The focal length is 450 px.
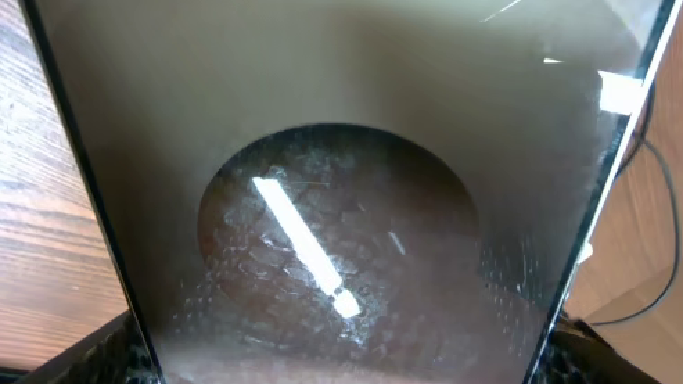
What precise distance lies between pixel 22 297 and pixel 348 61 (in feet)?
1.35

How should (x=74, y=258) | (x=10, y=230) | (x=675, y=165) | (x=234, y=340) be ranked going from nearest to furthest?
(x=234, y=340) < (x=10, y=230) < (x=74, y=258) < (x=675, y=165)

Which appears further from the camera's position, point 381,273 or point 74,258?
point 74,258

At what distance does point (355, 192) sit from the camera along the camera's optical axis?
0.07 m

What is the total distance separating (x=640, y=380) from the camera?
0.06m

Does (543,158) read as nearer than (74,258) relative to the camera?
Yes

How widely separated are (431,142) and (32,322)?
44.0 cm

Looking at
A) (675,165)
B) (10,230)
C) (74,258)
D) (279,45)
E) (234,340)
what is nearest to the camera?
(279,45)

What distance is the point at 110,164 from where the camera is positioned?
0.07 m

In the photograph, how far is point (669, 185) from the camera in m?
0.62

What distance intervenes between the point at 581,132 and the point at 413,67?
0.03 metres

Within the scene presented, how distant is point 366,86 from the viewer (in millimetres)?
61

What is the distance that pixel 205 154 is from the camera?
6.6cm

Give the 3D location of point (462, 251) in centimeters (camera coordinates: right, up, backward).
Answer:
(1.9, -1.0, -7.3)

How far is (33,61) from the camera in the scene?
0.801 ft

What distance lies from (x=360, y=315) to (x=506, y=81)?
1.82 inches

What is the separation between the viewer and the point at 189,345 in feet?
0.28

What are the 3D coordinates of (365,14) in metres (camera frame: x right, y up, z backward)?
(0.003, 0.022, -0.056)

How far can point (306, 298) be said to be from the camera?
0.261 ft

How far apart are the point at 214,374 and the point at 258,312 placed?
2.1 cm

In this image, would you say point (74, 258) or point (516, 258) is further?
point (74, 258)

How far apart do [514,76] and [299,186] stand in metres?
0.03

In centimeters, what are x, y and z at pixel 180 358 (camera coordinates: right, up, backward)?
(-3.1, -3.2, -8.8)
